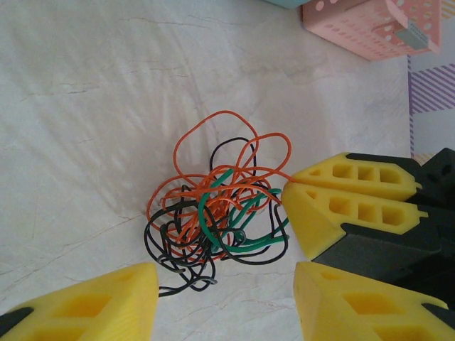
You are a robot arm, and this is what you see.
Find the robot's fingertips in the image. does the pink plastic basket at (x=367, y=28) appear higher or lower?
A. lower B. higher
B
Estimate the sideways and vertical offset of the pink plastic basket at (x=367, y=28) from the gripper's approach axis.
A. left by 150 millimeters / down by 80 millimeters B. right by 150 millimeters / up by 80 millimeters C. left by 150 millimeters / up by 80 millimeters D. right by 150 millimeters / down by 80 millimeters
B
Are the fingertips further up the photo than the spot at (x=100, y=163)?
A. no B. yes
A
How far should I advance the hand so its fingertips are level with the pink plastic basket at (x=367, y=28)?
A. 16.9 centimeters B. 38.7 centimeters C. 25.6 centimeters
C
